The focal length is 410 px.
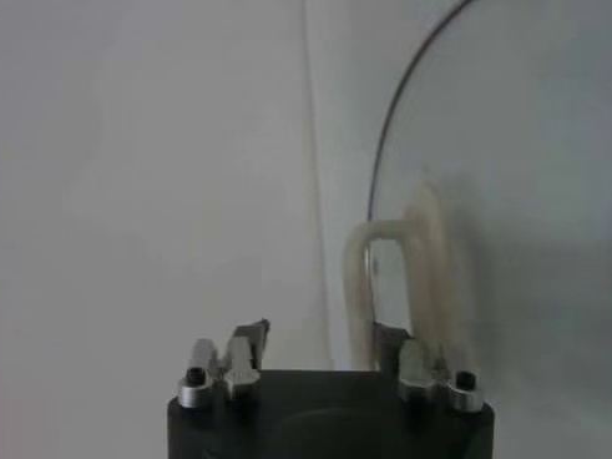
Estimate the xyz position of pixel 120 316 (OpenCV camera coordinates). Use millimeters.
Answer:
(-212, 99, 464)

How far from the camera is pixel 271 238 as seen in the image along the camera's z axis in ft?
1.626

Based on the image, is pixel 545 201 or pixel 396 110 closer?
pixel 545 201

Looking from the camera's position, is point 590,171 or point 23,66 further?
point 23,66

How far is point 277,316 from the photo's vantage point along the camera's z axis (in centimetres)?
49.7

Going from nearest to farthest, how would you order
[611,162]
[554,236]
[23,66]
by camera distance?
[611,162]
[554,236]
[23,66]

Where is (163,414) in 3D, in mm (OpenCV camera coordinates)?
(-166, 215, 473)

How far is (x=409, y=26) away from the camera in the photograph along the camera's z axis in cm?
25.1

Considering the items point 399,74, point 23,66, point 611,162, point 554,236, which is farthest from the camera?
point 23,66

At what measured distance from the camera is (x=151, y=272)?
471mm

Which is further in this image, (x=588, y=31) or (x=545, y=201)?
(x=545, y=201)

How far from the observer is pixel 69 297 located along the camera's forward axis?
0.454 m

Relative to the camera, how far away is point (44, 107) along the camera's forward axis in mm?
448

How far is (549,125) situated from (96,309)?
0.467 meters

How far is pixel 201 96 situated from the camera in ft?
1.573

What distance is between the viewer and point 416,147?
0.257 meters

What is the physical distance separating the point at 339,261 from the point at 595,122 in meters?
0.312

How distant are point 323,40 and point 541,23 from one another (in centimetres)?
29.0

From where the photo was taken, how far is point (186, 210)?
1.567 feet

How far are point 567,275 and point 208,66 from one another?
441 mm

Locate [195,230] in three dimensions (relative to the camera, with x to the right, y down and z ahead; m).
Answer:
(-0.130, 0.001, 0.479)

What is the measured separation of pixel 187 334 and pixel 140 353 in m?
0.057

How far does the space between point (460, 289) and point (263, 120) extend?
0.328 m
